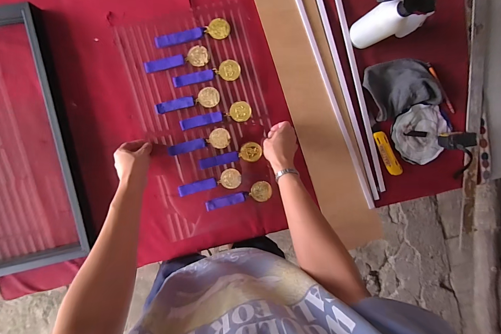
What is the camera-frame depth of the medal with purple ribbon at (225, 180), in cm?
62.7
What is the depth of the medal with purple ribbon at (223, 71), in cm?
62.2
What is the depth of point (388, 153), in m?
0.684
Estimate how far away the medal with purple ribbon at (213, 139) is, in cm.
62.5
